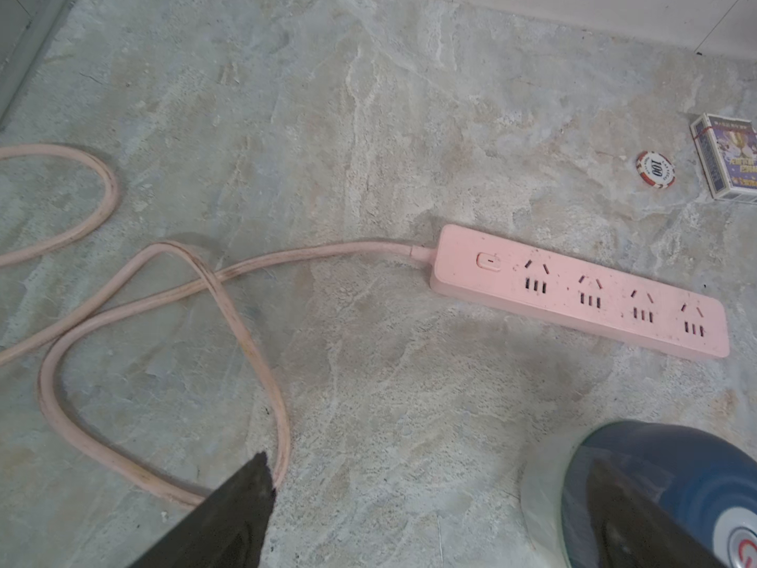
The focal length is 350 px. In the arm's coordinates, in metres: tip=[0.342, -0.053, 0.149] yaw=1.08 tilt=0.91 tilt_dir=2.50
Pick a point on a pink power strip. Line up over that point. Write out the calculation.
Pink power strip: pixel (501, 273)
Where the gripper would land: (390, 452)
Error right in the image ≈ 0.071 m
Error up in the image ≈ 0.105 m
Image right, in the arm's axes = (cos(yaw), sin(yaw)) = (cos(1.08), sin(1.08)) = (0.471, 0.882)
Image up, in the arm's axes = (-sin(yaw), cos(yaw)) = (-0.882, 0.471)
Move = error right × image right + error up × image up = 0.071 × (0.471, 0.882) + 0.105 × (-0.882, 0.471) = (-0.059, 0.112) m
Target = tip + move = (0.342, -0.053) + (-0.059, 0.112) = (0.283, 0.059) m
Distance to move = √((-0.059)² + 0.112²) = 0.127 m
Lined up to begin with (within 0.02 m)? 0.127 ≥ 0.02, so no
